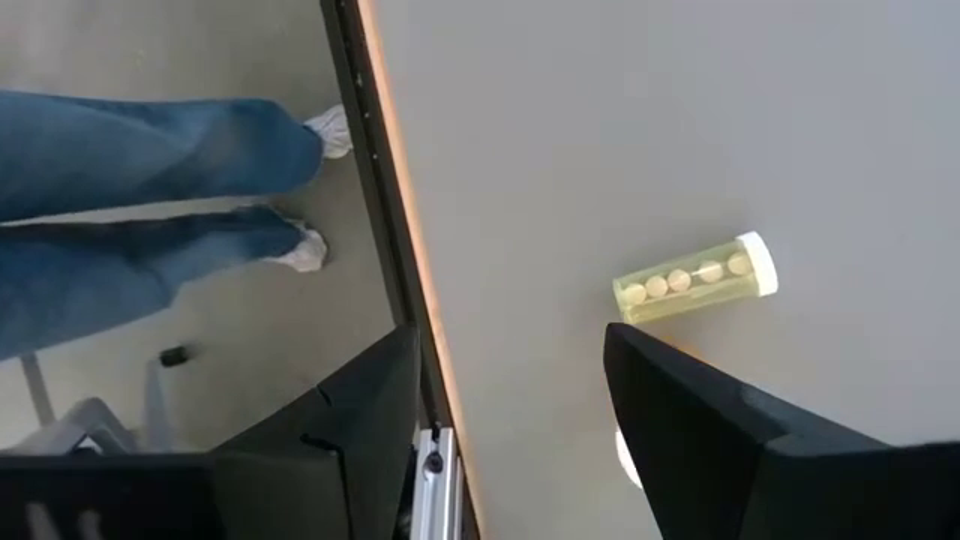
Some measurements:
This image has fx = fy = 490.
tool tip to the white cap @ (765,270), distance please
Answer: 137 mm
